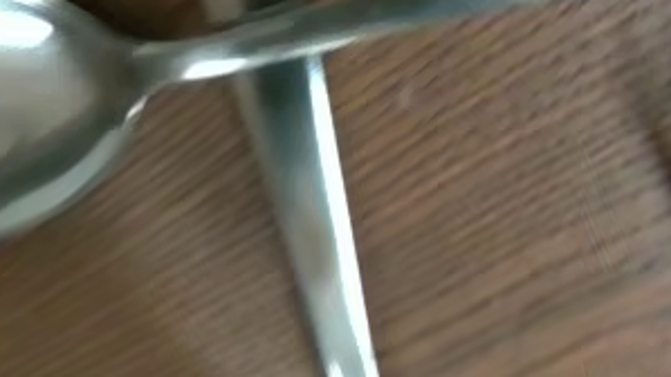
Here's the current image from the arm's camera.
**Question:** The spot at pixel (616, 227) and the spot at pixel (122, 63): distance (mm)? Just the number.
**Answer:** 85

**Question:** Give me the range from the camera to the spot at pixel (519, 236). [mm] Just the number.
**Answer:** 127

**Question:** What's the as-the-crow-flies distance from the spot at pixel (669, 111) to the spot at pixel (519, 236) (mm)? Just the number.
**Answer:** 30

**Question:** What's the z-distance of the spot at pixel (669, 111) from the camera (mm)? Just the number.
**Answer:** 115

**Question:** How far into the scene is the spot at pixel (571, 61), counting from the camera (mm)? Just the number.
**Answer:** 113

